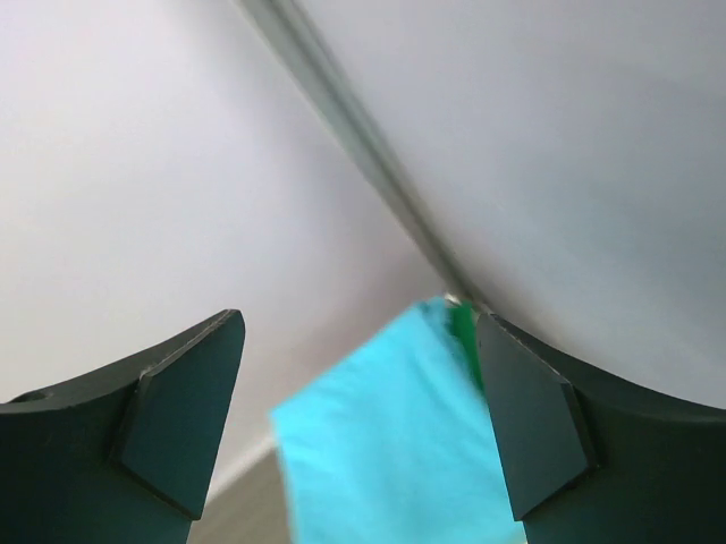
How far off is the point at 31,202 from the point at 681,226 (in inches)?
16.11

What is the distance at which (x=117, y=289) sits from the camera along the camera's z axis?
1.339ft

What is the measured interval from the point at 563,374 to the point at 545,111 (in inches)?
4.55

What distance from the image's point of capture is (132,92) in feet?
1.048

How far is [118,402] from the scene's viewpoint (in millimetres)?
77

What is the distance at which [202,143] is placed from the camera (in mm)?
364

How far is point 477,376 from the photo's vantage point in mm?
396

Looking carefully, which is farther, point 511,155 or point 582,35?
point 511,155

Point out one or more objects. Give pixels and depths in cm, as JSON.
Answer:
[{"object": "turquoise shirt", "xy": [393, 453], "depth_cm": 39.3}, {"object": "green shirt", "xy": [462, 334], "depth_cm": 42.3}]

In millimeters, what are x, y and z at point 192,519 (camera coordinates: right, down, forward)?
(-43, 62, 110)

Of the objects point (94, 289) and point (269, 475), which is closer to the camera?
point (94, 289)

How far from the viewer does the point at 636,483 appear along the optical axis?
6.3 cm

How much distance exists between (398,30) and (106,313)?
366mm

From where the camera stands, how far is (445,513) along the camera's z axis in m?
0.352

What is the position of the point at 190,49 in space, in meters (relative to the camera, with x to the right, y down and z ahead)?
(-0.126, -0.161, 0.318)

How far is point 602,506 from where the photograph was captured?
72 millimetres

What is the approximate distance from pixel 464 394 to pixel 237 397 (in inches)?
12.35
